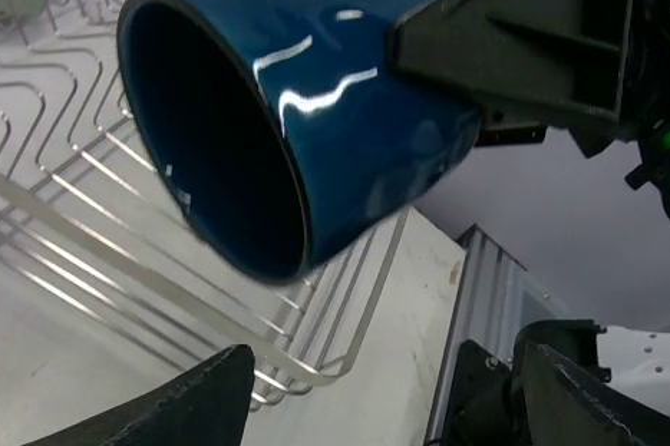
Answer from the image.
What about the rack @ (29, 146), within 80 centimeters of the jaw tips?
Yes.

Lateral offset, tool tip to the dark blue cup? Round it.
Left 2 centimeters.

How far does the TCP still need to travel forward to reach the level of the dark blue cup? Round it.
3 centimeters.

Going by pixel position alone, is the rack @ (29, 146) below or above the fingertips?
Above.

